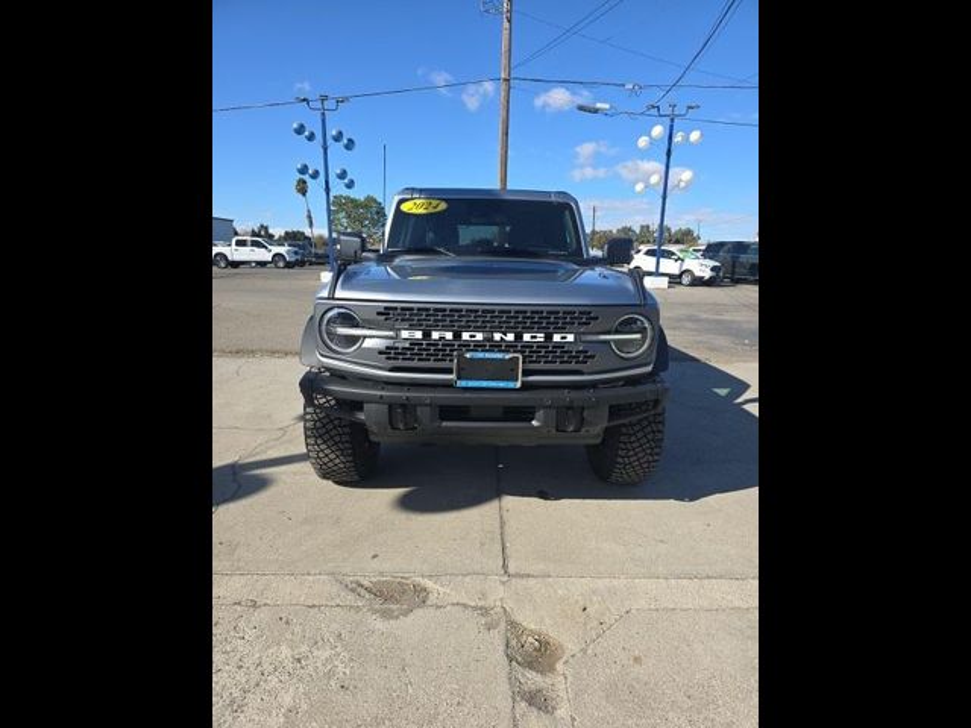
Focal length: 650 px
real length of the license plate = 0.33 meters.
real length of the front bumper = 1.83 meters.
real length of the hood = 1.58 meters.
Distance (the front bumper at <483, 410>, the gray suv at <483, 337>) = 0.38 meters.
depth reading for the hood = 3.47 meters.
